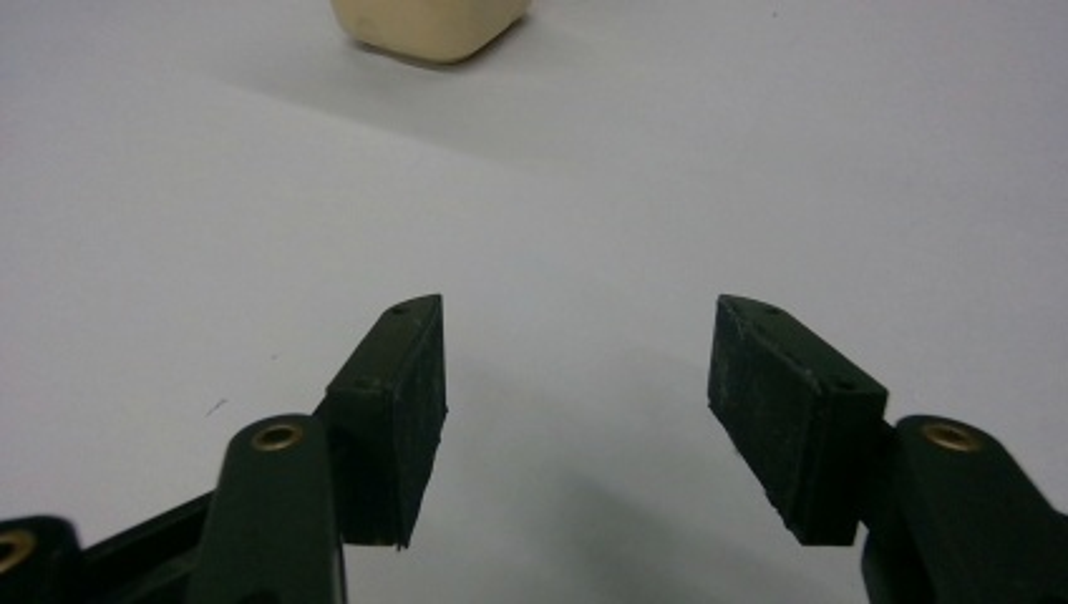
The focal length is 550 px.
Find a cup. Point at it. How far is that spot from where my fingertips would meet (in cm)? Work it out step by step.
Where the fingertips would meet: at (576, 333), depth ≈ 11.2 cm
Cup: at (429, 26), depth ≈ 23.6 cm
Forward = object depth - fingertip depth = 23.6 - 11.2 = 12.4 cm
Right of the fingertips ≈ -5.3 cm
Down from the fingertips ≈ -12.5 cm
Straight-line distance = sqrt(forward^2 + right^2 + down^2) = sqrt(12.4^2 + (-5.3)^2 + (-12.5)^2) = 18.4 cm
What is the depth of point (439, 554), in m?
0.117
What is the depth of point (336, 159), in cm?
21.2
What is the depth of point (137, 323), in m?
0.163
